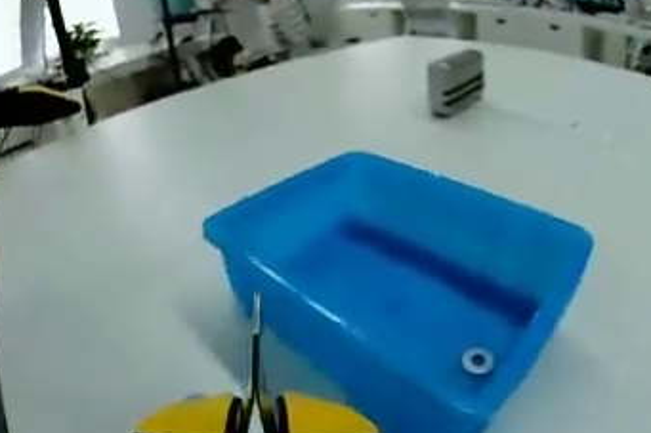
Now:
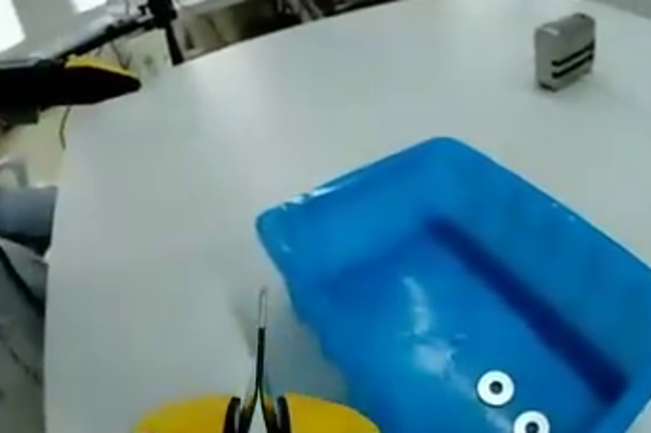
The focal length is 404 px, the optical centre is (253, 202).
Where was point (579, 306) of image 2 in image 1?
[489, 258]
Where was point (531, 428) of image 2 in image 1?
[477, 359]
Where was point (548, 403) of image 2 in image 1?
[482, 338]
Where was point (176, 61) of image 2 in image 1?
[91, 121]
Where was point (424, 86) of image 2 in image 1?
[328, 125]
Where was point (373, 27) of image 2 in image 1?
[277, 79]
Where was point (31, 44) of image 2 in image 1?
out of view
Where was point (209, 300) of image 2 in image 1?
[156, 307]
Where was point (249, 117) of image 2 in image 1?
[169, 161]
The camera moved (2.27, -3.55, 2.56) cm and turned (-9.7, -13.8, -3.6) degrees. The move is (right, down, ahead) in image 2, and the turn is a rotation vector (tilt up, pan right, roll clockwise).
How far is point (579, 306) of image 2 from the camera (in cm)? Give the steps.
Same point in image 1: (489, 258)
Lens distortion: too large to triangulate
Depth by eye ≈ 13.0 cm
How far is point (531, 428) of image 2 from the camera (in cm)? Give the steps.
Same point in image 1: (477, 359)
Lens distortion: too large to triangulate
Depth by eye ≈ 11.3 cm
